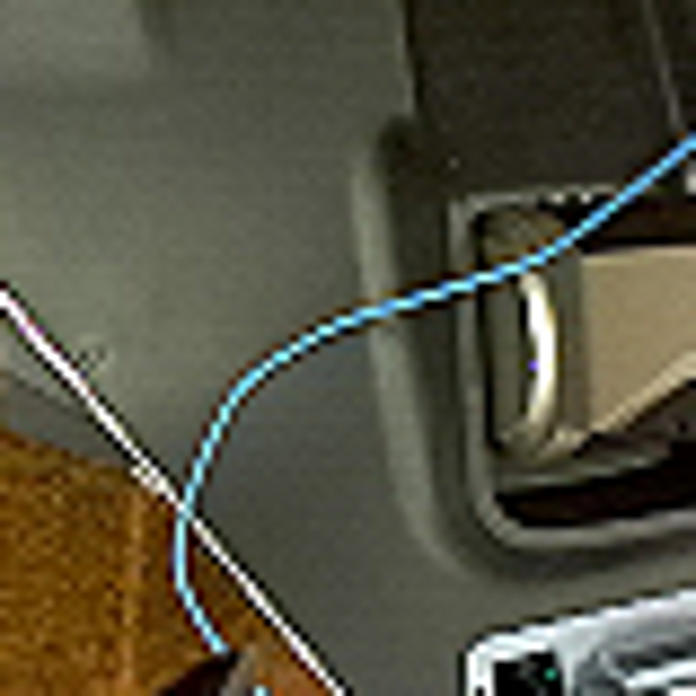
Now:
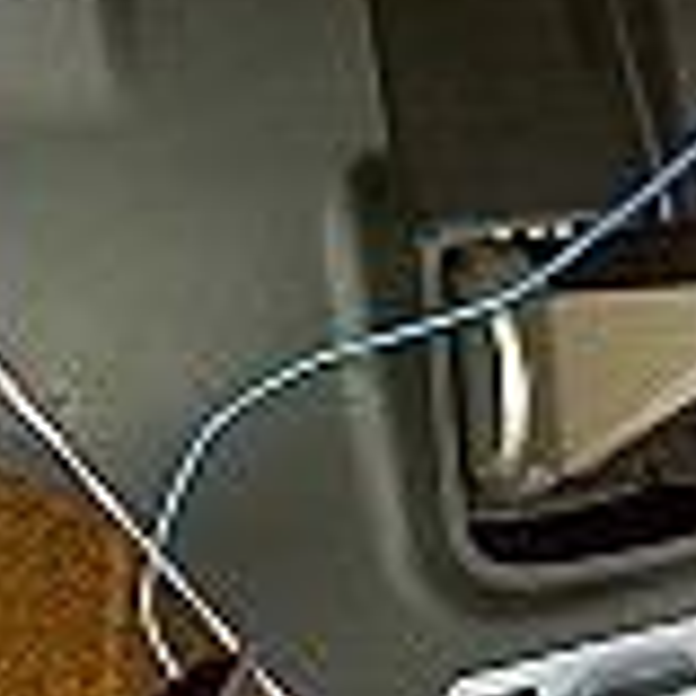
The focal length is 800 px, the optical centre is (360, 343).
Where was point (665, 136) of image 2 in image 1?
[691, 106]
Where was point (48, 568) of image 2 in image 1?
[67, 534]
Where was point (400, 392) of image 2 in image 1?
[427, 356]
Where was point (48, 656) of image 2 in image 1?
[66, 622]
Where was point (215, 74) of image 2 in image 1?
[247, 39]
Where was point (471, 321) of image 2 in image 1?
[494, 286]
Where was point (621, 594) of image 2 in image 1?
[642, 559]
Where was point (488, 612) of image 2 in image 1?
[513, 576]
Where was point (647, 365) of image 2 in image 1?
[681, 324]
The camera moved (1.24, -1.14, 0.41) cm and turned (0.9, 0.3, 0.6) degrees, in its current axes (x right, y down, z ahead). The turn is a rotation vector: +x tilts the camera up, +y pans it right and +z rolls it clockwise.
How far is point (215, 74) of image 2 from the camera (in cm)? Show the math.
In image 1: (247, 39)
Lens distortion: small
Without the rotation = (247, 39) rotated by (-0.9, -0.3, -0.6) degrees = (240, 54)
Shift in x = 240 - 215 = 25 px
Pixels from centre = 240 - 360 = -120 px
Depth = (focal length * move right - pixels from centre * move ahead) / shift = (800 * 1.24 - (-120) * 0.41) / 25 = (992 - (-49.2)) / 25 = 1041.2 / 25 = 41.6 cm
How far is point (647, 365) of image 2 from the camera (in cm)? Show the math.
In image 1: (681, 324)
Lens distortion: small
Without the rotation = (681, 324) rotated by (-0.9, -0.3, -0.6) degrees = (676, 333)
Shift in y = 333 - 365 = -32 px
Pixels from centre = 333 - 343 = -10 px
Depth = (focal length * move down - pixels from centre * move ahead) / shift = (800 * (-1.14) - (-10) * 0.41) / (-32) = (-912 - (-4.1)) / (-32) = -907.9 / (-32) = 28.4 cm
